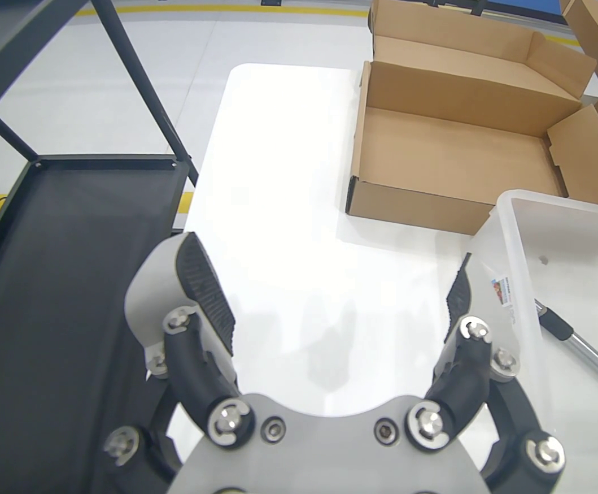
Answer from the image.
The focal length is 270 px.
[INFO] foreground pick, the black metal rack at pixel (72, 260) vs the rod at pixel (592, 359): The rod.
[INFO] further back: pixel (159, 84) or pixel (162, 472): Pixel (159, 84).
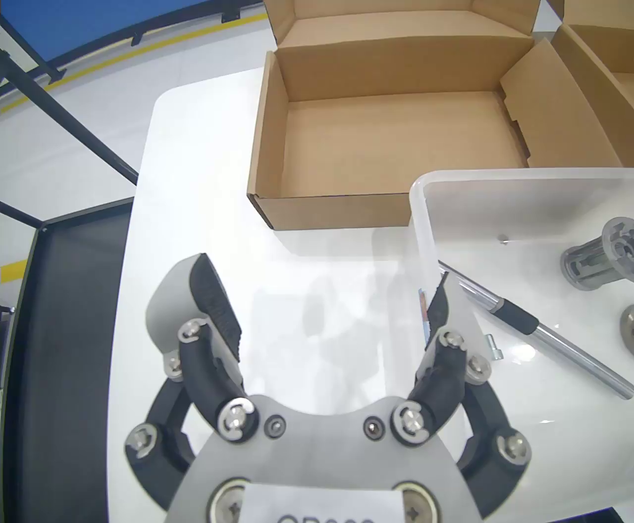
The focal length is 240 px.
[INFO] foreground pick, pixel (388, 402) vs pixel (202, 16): Pixel (388, 402).
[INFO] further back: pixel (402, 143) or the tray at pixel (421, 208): Pixel (402, 143).
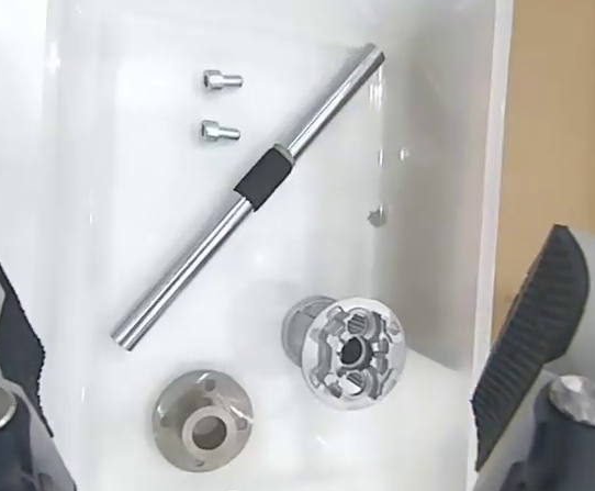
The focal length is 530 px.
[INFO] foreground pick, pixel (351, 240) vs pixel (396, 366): Pixel (396, 366).
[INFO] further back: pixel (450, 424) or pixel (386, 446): Pixel (386, 446).
